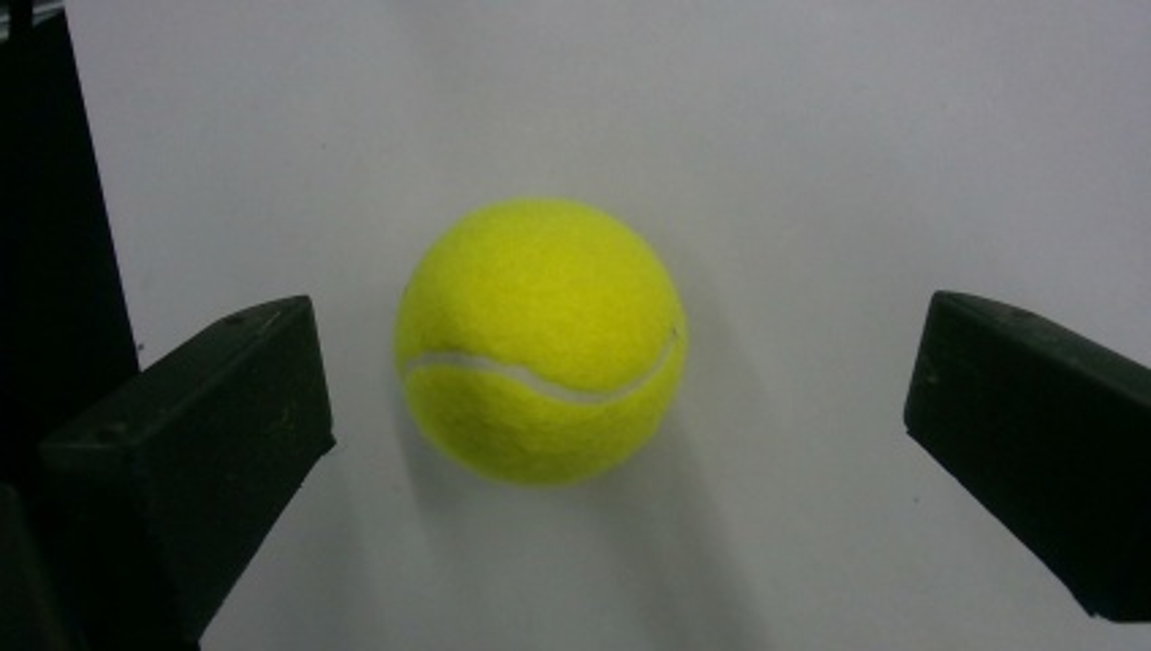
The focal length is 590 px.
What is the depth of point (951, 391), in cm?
8.2
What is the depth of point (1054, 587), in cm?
15.7
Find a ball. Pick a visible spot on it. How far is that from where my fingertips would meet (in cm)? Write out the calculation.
Where the fingertips would meet: at (621, 359), depth ≈ 11.2 cm
Ball: at (538, 343), depth ≈ 10.8 cm
Ahead = object depth - fingertip depth = 10.8 - 11.2 = -0.4 cm
Right of the fingertips ≈ -1.5 cm
Down from the fingertips ≈ -0.3 cm
Distance = sqrt(ahead^2 + right^2 + down^2) = sqrt((-0.4)^2 + (-1.5)^2 + (-0.3)^2) = 1.6 cm
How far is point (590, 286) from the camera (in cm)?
11.1
